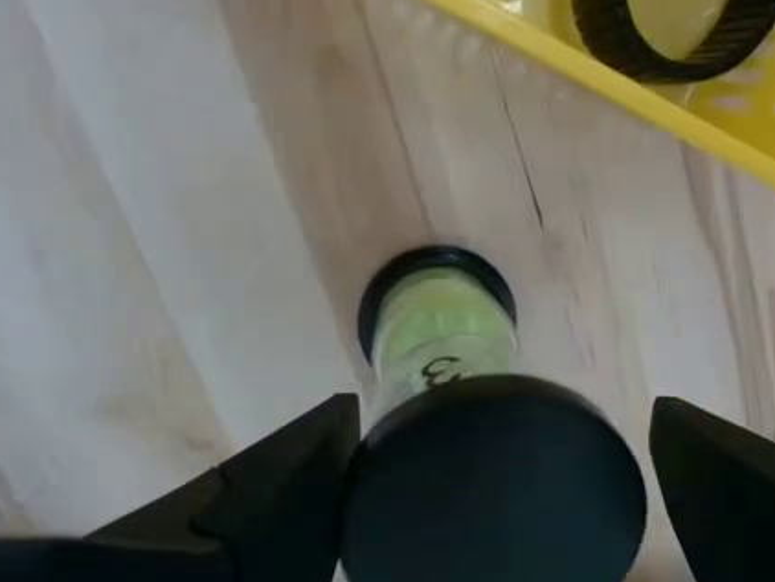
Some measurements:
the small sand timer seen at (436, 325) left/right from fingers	0.6 inches to the left
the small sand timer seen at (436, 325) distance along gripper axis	1.4 inches
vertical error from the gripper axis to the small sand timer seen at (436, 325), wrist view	0.2 inches up
